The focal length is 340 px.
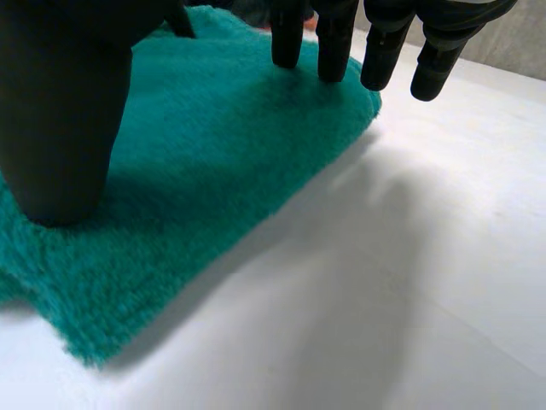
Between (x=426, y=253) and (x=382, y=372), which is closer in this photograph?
(x=382, y=372)

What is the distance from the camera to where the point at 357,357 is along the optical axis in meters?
0.112

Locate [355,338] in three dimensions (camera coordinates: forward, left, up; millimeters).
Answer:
(117, -30, -48)

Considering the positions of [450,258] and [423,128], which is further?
[423,128]

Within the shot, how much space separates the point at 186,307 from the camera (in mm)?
122

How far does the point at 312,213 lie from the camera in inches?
6.61

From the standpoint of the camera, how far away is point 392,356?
0.112 meters

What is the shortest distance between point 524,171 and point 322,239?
0.565 feet

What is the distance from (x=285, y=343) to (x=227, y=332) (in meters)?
0.020

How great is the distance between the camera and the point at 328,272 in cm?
13.9

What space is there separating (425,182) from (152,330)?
17.0 centimetres

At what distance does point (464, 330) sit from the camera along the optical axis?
122 millimetres

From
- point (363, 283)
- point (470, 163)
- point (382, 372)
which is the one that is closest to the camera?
point (382, 372)

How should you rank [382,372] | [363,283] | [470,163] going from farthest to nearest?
[470,163] → [363,283] → [382,372]

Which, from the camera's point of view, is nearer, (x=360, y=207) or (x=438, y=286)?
(x=438, y=286)

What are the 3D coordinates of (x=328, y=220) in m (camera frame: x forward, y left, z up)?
(0.165, -0.029, -0.009)

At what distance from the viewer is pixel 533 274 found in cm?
14.9

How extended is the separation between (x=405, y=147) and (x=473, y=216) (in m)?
0.076

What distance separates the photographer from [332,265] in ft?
0.467

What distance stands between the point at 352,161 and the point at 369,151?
2.2 centimetres

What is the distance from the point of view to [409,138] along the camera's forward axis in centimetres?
25.1

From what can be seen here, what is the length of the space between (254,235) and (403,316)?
0.069 meters

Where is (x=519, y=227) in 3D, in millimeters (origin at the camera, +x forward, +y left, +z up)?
(176, -132, -13)
